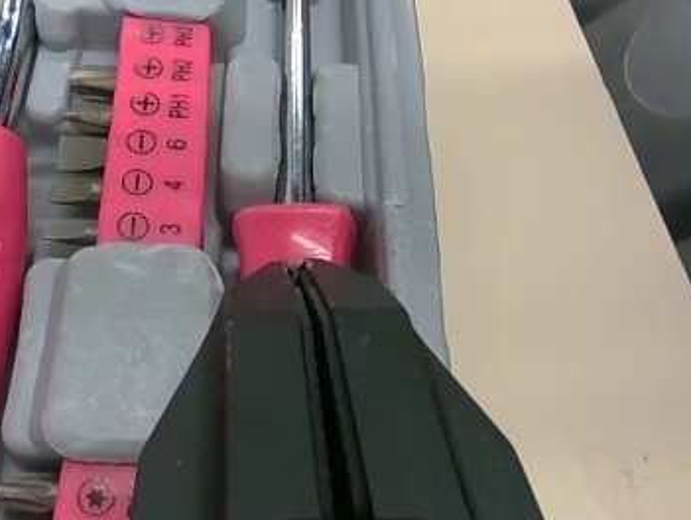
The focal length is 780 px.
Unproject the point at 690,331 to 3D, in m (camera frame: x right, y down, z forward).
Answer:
(0.058, 0.012, 0.140)

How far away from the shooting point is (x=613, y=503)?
122 millimetres

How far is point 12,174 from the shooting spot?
0.381ft

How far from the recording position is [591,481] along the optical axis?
123mm

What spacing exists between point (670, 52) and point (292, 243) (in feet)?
0.755

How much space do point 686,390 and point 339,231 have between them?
2.54 inches

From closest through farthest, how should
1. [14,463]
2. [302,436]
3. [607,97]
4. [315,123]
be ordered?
[302,436], [14,463], [315,123], [607,97]

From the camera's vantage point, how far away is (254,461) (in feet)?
0.199

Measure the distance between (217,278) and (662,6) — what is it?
252 mm

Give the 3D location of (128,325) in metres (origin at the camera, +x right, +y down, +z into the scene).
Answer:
(-0.031, 0.009, 0.106)

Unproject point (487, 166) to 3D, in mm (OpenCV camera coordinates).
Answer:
(26, -18, 147)

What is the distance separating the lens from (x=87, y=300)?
4.19 inches

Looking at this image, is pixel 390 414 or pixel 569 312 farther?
pixel 569 312

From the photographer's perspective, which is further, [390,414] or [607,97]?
[607,97]

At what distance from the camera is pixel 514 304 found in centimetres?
13.4

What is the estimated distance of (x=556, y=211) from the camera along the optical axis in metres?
0.145

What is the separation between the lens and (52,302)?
0.354ft

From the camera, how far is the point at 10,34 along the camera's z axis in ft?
0.431

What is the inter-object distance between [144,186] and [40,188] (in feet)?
0.065

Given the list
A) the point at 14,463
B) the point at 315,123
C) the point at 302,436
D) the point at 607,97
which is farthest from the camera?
the point at 607,97

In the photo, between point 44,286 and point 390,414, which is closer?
point 390,414

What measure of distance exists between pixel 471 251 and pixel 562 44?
0.190 ft
